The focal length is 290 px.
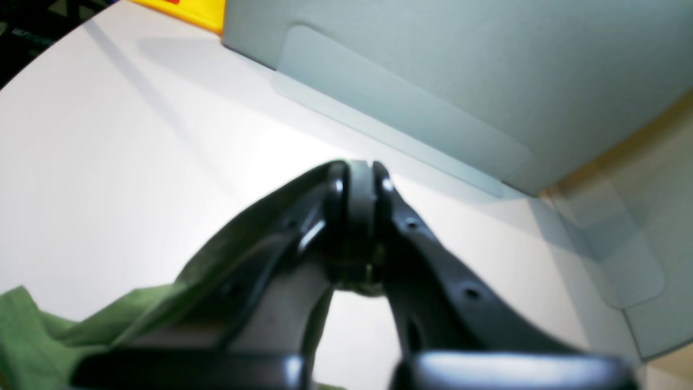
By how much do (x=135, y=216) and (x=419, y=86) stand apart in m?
0.47

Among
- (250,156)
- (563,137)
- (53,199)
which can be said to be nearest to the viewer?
(53,199)

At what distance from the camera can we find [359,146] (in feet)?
1.72

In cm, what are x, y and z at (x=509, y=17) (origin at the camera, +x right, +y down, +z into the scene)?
(23.5, -27.1, 43.7)

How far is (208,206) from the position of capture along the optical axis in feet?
1.12

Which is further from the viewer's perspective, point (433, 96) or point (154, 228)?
point (433, 96)

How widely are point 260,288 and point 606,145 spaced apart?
0.74 metres

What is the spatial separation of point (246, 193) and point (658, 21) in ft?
2.09

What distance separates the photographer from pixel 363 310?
1.131 ft

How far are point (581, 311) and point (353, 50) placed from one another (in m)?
0.61

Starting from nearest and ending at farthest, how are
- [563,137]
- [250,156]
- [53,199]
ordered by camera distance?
[53,199] < [250,156] < [563,137]

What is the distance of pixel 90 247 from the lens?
27.0cm

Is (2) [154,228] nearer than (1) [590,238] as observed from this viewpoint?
Yes

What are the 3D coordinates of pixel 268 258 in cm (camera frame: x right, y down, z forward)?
(-2.0, 1.4, 6.9)

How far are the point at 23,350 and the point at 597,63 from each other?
0.76 meters

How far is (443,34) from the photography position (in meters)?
0.46

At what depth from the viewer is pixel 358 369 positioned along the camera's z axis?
1.000 feet

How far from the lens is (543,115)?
54.5 centimetres

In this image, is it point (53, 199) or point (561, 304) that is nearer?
point (53, 199)

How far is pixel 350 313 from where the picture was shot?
33.6 centimetres

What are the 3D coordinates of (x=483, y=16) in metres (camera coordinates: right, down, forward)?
(0.197, -0.273, 0.439)

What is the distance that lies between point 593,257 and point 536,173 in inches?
9.09

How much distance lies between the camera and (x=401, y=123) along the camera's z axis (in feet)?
1.93
